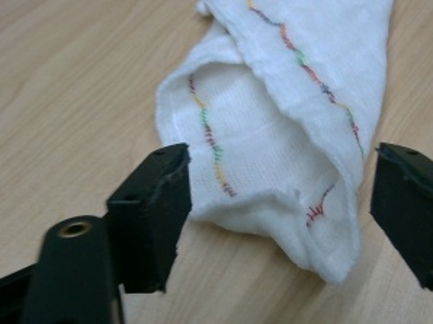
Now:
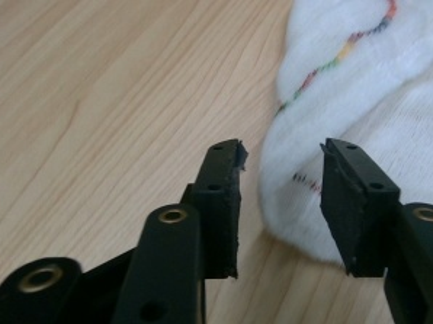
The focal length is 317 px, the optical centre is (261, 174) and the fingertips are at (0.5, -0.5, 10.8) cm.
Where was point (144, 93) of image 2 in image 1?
[77, 76]
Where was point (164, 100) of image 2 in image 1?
[93, 81]
